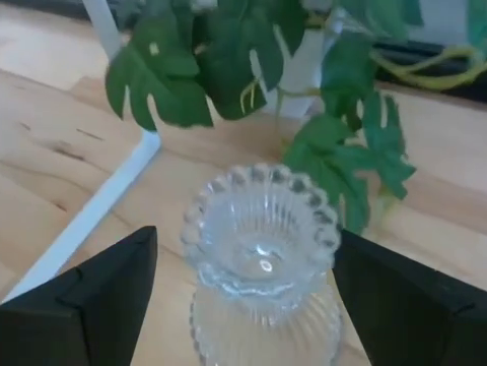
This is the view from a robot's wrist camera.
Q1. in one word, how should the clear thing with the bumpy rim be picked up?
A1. gently

Q2. What tool-frame translation puts the tip on the green plant located at (233, 61) in centimetres?
A2. 0.2 centimeters to the left, 5.6 centimeters up and 6.2 centimeters forward

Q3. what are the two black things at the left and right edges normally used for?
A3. they're gripper fingers, used for grabbing and holding things.

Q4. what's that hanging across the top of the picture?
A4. it's a plant with green, split leaves, like a monstera.

